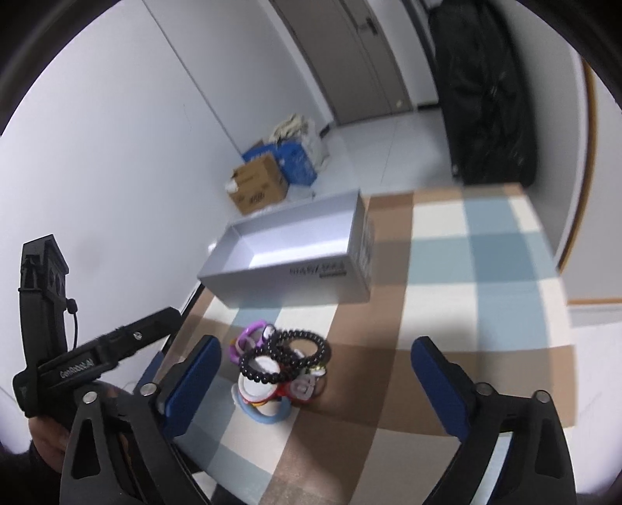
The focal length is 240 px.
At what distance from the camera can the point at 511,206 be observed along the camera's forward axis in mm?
201

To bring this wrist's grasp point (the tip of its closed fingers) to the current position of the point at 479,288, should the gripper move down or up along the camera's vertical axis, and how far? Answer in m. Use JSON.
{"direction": "up", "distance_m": 0.021}

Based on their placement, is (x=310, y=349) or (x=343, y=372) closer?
(x=343, y=372)

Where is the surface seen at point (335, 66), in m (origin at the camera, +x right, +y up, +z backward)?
(0.172, 1.998, -1.722)

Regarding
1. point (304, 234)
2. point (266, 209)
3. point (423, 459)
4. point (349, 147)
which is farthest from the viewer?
point (349, 147)

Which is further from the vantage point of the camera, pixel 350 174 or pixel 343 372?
pixel 350 174

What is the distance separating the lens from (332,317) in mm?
219

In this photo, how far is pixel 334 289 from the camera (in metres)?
0.21

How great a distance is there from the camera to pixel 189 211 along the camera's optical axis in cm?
101.8

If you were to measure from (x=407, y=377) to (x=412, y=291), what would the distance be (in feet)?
0.26

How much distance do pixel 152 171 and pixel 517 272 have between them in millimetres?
1217

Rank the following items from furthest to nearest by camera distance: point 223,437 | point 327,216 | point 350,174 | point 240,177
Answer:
point 350,174 > point 240,177 > point 327,216 > point 223,437

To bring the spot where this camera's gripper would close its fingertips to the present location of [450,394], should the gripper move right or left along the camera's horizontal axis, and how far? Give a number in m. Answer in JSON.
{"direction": "right", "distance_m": 0.045}

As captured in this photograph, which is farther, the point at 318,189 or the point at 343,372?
the point at 318,189

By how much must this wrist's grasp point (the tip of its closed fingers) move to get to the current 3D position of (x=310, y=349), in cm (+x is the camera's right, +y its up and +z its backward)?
(-0.7, -3.4, -7.5)

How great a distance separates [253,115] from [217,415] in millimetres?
1691

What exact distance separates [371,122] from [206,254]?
77.86 inches

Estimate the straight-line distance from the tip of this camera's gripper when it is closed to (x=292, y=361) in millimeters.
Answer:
57

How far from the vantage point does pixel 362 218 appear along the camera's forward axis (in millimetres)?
228

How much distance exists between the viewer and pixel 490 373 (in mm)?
122

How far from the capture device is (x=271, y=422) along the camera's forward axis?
16.1 cm

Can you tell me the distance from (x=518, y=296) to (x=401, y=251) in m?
0.13

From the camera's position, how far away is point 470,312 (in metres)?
0.16

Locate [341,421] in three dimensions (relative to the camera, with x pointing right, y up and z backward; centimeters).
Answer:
(1.7, -11.0, -14.8)

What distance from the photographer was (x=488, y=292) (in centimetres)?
16.1

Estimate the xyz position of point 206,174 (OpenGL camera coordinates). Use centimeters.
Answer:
(-58.1, 50.0, -108.7)

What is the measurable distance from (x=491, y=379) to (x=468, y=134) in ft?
1.35
